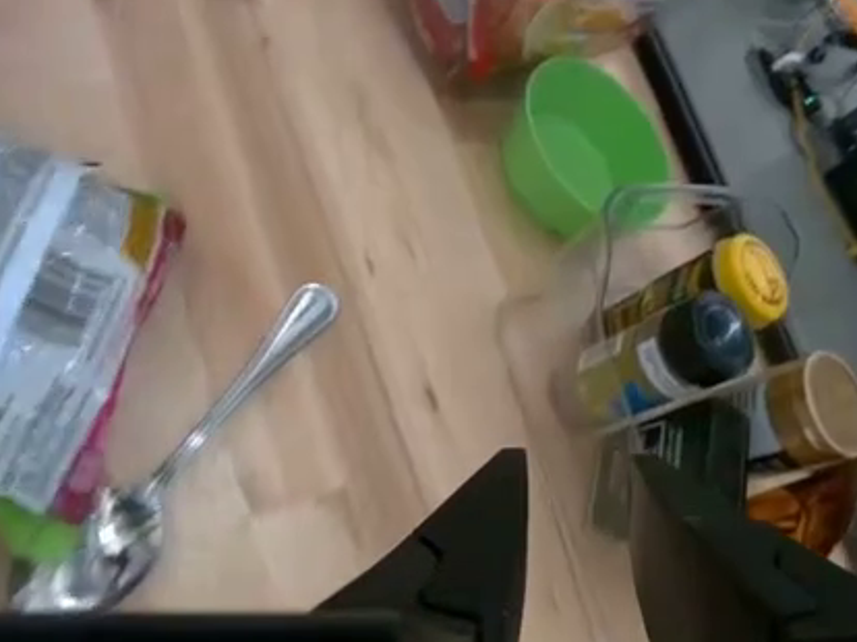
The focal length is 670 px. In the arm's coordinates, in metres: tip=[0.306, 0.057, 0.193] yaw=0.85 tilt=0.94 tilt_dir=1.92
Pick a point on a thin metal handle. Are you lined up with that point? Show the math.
Thin metal handle: pixel (307, 313)
Where the gripper would land if lowered straight down: (261, 596)
Gap right in the picture: about 0.001 m
Gap up in the picture: about 0.127 m
Picture right, in the arm's axes = (cos(yaw), sin(yaw)) = (cos(0.85), sin(0.85)) = (0.660, 0.751)
Picture up, in the arm's axes = (-sin(yaw), cos(yaw)) = (-0.751, 0.660)
Move = gap right * picture right + gap up * picture up = 0.001 * (0.660, 0.751) + 0.127 * (-0.751, 0.660) = (-0.095, 0.085) m
Target = tip + move = (0.306, 0.057) + (-0.095, 0.085) = (0.211, 0.142) m
Distance to move = sqrt((-0.095)^2 + 0.085^2) = 0.127 m
Lined up (within 0.02 m)? 0.127 >= 0.02, so no
